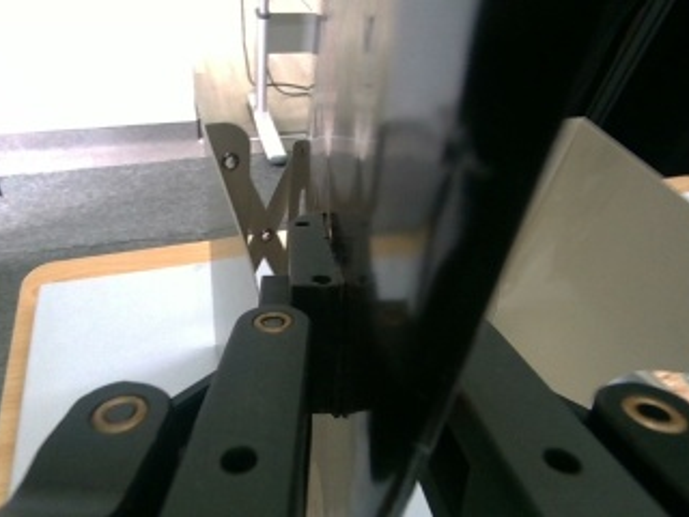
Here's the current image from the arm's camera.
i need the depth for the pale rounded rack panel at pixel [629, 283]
25.1 cm
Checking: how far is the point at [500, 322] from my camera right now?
36.4 cm
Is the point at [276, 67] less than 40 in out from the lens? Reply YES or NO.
NO
